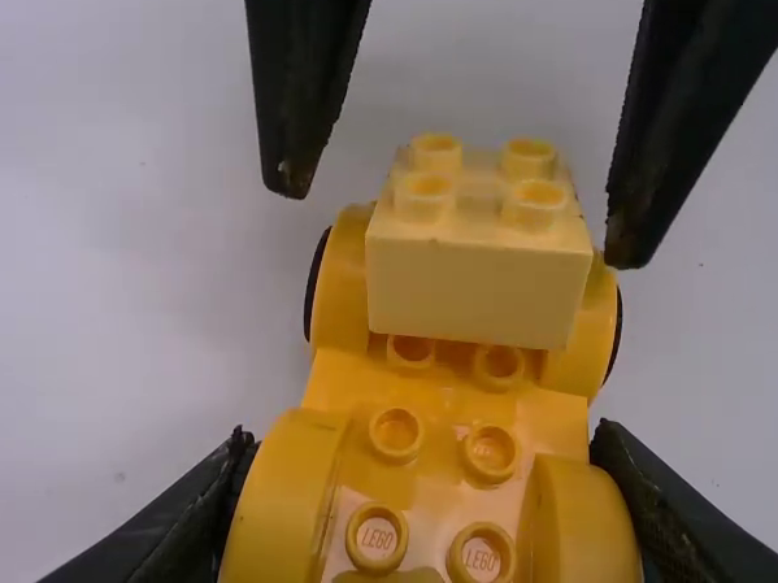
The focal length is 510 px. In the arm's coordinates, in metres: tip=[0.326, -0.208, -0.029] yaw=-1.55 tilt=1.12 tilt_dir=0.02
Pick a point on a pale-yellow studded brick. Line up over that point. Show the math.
Pale-yellow studded brick: at (477, 279)
Where the gripper would land: (403, 460)
Gap right in the picture ~ 0.011 m
Gap up in the picture ~ 0.016 m
Picture right, in the arm's axes = (cos(yaw), sin(yaw)) = (cos(-1.55), sin(-1.55)) = (0.021, -1.000)
Picture up, in the arm's axes = (-sin(yaw), cos(yaw)) = (1.000, 0.021)
Move = gap right * picture right + gap up * picture up = 0.011 * (0.021, -1.000) + 0.016 * (1.000, 0.021) = (0.016, -0.011) m
Target = tip + move = (0.326, -0.208) + (0.016, -0.011) = (0.342, -0.219) m
Distance to move = sqrt(0.016**2 + (-0.011)**2) = 0.019 m
Already lined up (within 0.02 m)? 0.019 < 0.02, so yes
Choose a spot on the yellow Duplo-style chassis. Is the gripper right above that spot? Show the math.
Yellow Duplo-style chassis: at (469, 408)
Where the gripper would land: (403, 460)
Gap right in the picture ~ 0.012 m
Gap up in the picture ~ 0.006 m
Picture right, in the arm's axes = (cos(yaw), sin(yaw)) = (cos(-1.55), sin(-1.55)) = (0.021, -1.000)
Picture up, in the arm's axes = (-sin(yaw), cos(yaw)) = (1.000, 0.021)
Move = gap right * picture right + gap up * picture up = 0.012 * (0.021, -1.000) + 0.006 * (1.000, 0.021) = (0.006, -0.012) m
Target = tip + move = (0.326, -0.208) + (0.006, -0.012) = (0.332, -0.220) m
Distance to move = sqrt(0.006**2 + (-0.012)**2) = 0.013 m
Lined up (within 0.02 m)? 0.013 < 0.02, so yes
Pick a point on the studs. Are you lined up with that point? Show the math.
Studs: at (378, 538)
Where the gripper would land: (403, 460)
Gap right in the picture ~ -0.003 m
Gap up in the picture ~ -0.016 m
Picture right, in the arm's axes = (cos(yaw), sin(yaw)) = (cos(-1.55), sin(-1.55)) = (0.021, -1.000)
Picture up, in the arm's axes = (-sin(yaw), cos(yaw)) = (1.000, 0.021)
Move = gap right * picture right + gap up * picture up = -0.003 * (0.021, -1.000) + (-0.016) * (1.000, 0.021) = (-0.016, 0.003) m
Target = tip + move = (0.326, -0.208) + (-0.016, 0.003) = (0.310, -0.205) m
Distance to move = sqrt((-0.016)**2 + 0.003**2) = 0.016 m
Lined up (within 0.02 m)? 0.016 < 0.02, so yes
